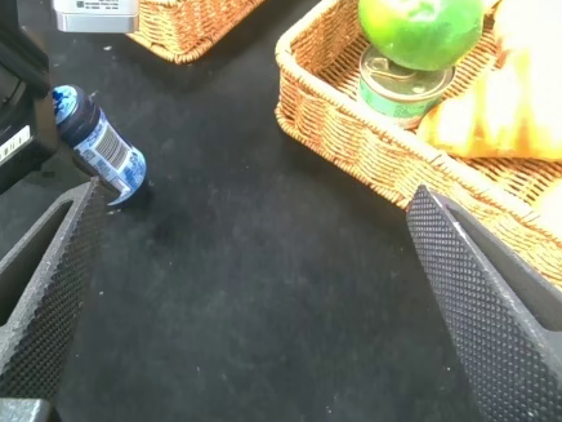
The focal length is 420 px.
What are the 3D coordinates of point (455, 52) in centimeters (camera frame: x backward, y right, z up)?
(-28.2, 10.9, 10.1)

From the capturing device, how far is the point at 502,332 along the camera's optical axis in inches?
3.55

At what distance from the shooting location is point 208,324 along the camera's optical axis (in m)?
0.27

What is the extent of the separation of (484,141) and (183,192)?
0.687 ft

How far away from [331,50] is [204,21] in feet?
0.37

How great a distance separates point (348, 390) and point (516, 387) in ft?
0.62

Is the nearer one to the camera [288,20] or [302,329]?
[302,329]

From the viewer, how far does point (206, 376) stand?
25.6 cm

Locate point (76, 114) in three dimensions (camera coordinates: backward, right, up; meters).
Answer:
(-0.235, -0.121, 0.058)

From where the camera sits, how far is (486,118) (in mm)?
286

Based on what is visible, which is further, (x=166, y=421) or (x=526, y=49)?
(x=526, y=49)

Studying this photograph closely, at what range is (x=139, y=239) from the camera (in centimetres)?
29.7

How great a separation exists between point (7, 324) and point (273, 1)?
0.41 metres

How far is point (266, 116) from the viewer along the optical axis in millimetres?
348

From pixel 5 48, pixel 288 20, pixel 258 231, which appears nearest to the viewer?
pixel 5 48

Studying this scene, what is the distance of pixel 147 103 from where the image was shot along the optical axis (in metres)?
0.35

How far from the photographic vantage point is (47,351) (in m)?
0.08

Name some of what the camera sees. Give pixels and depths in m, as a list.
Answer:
- bottle (102, 145): 0.254 m
